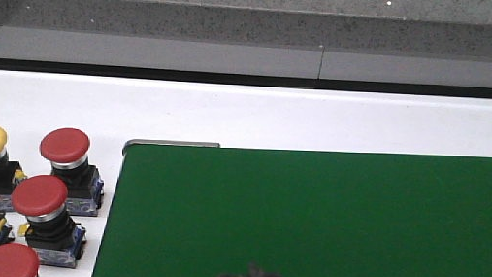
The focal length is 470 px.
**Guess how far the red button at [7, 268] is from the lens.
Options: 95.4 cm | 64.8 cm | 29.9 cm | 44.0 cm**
29.9 cm

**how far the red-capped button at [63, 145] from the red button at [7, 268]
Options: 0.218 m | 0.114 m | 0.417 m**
0.114 m

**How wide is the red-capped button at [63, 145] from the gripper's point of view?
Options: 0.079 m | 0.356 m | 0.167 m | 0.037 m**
0.037 m

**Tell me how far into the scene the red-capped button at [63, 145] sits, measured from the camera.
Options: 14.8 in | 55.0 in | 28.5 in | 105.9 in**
14.8 in

